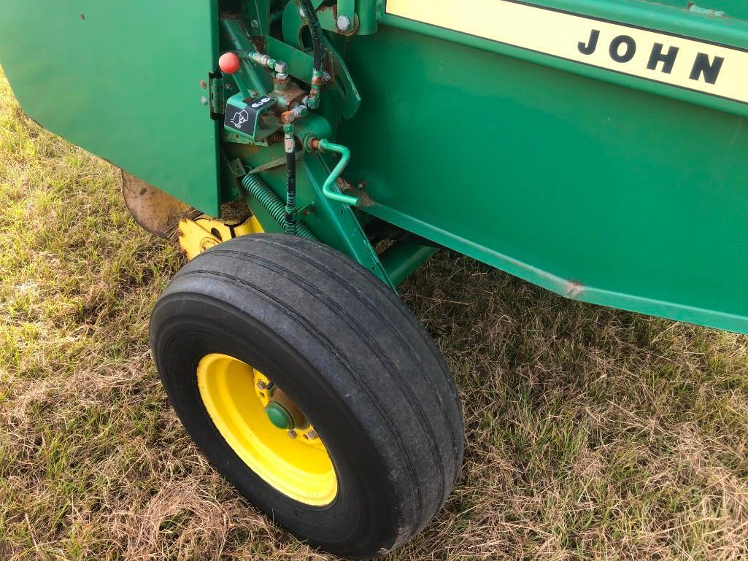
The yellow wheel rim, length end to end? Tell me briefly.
I'd guess 0.44m.
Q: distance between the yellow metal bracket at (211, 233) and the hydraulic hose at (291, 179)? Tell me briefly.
Straight line: 0.49m.
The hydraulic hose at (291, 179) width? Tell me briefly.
My estimate is 0.02m.
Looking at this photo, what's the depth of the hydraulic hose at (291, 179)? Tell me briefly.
I'd estimate 1.92m.
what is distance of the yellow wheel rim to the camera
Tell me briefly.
I'd estimate 2.17m.
